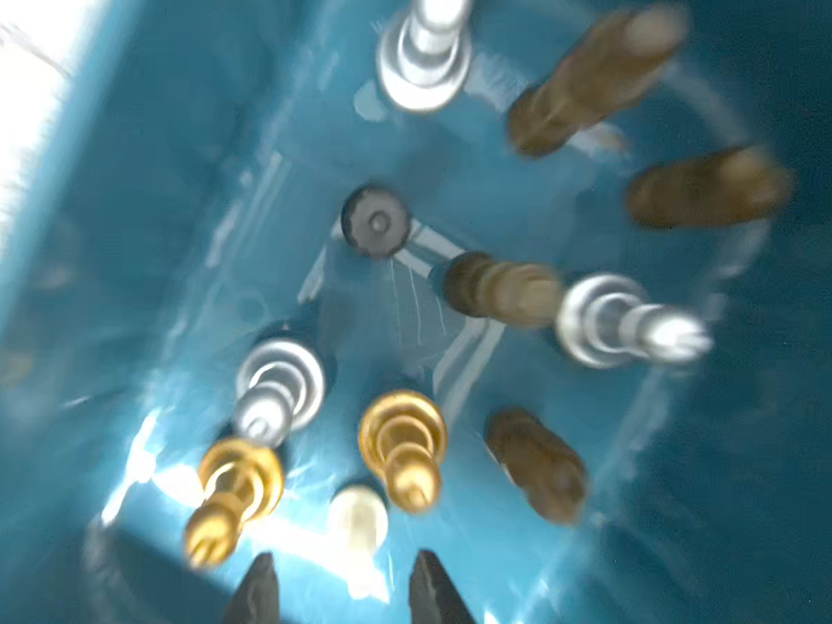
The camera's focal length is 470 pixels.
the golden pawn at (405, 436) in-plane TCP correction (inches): right: 0.6, then up: 0.1
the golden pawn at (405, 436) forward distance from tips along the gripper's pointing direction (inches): 1.5
